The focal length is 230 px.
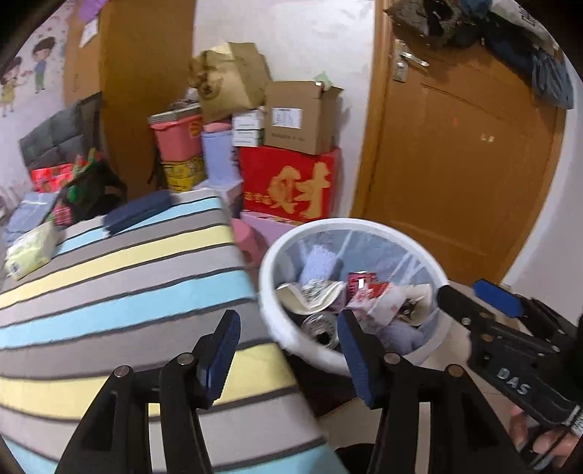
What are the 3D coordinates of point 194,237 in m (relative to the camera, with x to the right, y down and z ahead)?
(-0.141, -0.001, 0.308)

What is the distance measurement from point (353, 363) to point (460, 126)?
3.012 feet

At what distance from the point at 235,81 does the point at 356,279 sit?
2.570 ft

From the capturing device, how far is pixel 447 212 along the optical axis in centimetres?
79.5

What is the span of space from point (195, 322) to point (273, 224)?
0.814 metres

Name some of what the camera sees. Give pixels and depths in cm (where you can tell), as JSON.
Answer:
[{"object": "pale green tissue pack", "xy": [28, 249]}, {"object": "can", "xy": [320, 326], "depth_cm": 23.6}, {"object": "dark blue case", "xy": [138, 211], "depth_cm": 33.5}]

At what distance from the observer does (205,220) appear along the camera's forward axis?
1.132ft

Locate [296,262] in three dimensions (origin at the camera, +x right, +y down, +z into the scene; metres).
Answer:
(0.008, 0.039, 0.337)

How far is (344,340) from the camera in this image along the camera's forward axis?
100mm

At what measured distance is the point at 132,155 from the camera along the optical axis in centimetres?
81.9

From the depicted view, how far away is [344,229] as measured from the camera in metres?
0.347

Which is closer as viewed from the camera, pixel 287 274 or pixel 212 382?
pixel 212 382

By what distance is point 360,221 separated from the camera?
34.6cm

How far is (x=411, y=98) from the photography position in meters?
0.631

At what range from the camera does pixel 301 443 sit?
114 mm

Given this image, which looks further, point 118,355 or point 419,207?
point 419,207

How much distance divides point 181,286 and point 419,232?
96.8 centimetres

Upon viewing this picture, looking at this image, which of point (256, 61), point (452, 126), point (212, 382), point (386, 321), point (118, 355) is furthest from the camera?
point (256, 61)
